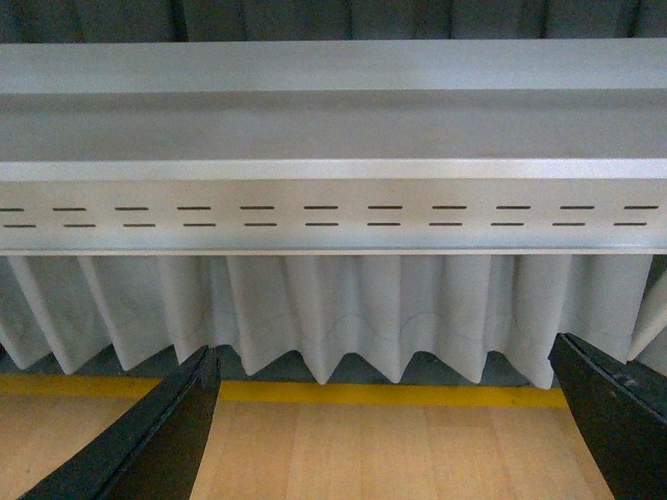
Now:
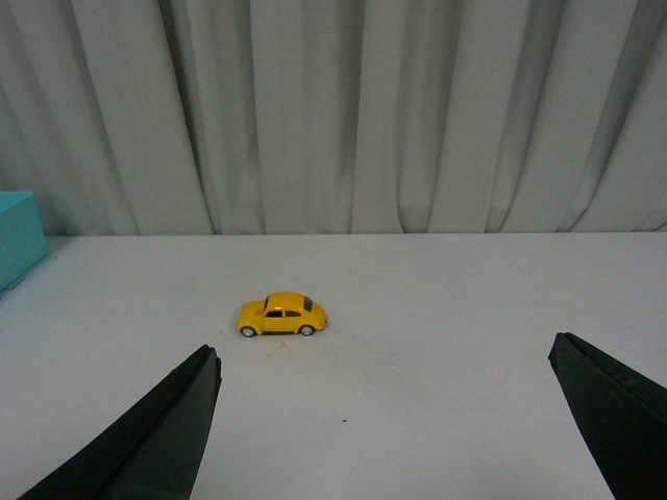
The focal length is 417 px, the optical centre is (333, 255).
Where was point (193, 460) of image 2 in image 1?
on the gripper
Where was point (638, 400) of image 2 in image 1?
on the gripper
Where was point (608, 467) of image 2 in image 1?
on the gripper
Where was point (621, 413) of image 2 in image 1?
on the gripper
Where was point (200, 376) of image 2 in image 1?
on the gripper
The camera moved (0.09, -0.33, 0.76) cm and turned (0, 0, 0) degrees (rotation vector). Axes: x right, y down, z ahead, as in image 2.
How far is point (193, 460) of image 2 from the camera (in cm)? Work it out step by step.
Match in image 1: it moves with the camera, so can't triangulate
Depth by eye ≈ 8.6 cm
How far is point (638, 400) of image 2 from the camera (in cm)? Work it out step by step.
Match in image 1: it moves with the camera, so can't triangulate
Depth by eye ≈ 7.5 cm
